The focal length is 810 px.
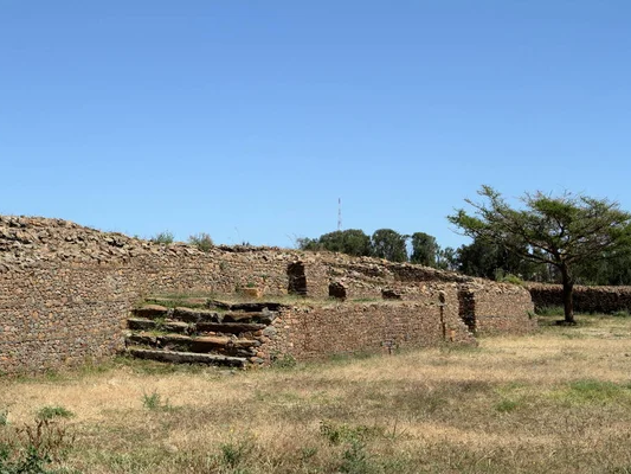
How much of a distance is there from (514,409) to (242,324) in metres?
6.95

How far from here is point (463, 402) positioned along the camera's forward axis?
12.7 metres

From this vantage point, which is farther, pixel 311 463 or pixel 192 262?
pixel 192 262

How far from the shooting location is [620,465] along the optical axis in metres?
8.23

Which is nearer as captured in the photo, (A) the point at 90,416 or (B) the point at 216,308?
(A) the point at 90,416

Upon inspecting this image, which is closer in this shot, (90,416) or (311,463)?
(311,463)

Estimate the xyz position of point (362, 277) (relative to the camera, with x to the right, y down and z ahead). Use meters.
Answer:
(1.63, 1.41, 27.86)

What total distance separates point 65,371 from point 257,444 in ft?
25.2

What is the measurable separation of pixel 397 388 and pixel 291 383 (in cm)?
192

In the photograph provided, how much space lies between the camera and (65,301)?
15773mm

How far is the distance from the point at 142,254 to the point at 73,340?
487 centimetres

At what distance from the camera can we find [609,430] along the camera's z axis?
10196 mm

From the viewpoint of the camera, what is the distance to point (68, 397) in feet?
41.8

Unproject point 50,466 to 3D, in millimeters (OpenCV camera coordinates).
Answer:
(-2614, 2259, 7959)

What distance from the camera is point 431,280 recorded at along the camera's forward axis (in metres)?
31.9

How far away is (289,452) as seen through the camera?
864 cm

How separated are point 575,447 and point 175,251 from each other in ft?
47.8

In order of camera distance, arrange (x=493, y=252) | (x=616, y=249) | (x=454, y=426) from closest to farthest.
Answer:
(x=454, y=426)
(x=616, y=249)
(x=493, y=252)

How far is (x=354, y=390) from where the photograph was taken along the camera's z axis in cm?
1375

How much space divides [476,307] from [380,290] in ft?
12.7

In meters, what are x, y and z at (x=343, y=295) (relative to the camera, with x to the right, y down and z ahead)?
(0.83, 1.71, 23.55)

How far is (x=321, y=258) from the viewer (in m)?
29.8

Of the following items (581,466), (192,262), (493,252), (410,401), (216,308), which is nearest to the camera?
(581,466)
